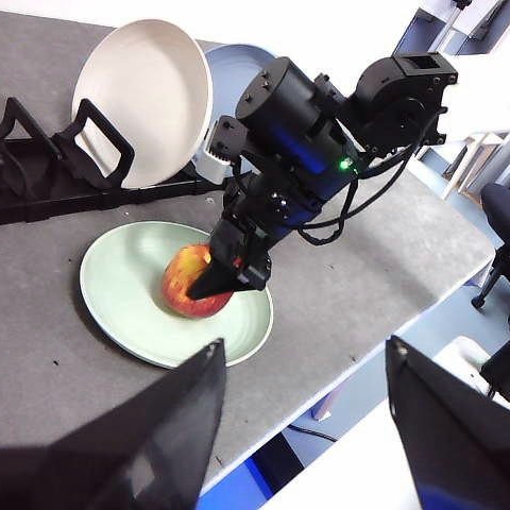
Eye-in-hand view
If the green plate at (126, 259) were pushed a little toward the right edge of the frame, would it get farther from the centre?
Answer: No.
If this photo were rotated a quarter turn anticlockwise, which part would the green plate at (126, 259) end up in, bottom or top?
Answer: Bottom.
